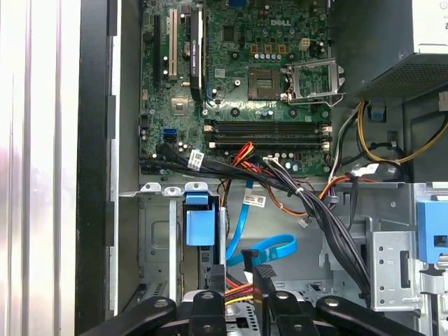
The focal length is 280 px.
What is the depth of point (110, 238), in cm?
19.6
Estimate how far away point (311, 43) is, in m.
0.37
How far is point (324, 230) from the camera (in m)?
0.27
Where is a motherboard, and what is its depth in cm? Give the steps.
Pixel: (234, 73)
Edge pixels: (141, 84), (333, 88)
Span in pixels = √((333 − 141)² + (88 − 84)²) = 192 px
Actual span ≈ 24.3 cm
Depth = focal length × actual span ÷ span in pixels = 280 × 24.3 ÷ 192 = 35.4 cm
